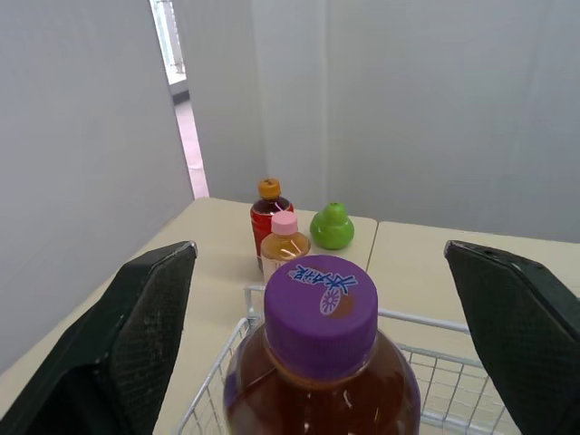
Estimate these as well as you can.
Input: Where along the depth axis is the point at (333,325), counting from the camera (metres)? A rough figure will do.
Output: In camera coordinates, the point at (333,325) has a depth of 0.08m.
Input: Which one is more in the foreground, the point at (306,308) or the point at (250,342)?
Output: In the depth comparison of the point at (306,308) and the point at (250,342), the closer one is the point at (306,308).
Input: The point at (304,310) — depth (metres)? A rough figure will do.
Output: Along the camera's viewing axis, the point at (304,310) is 0.08m out.
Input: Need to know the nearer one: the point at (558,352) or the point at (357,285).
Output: Between the point at (558,352) and the point at (357,285), the one closer to the camera is the point at (558,352).
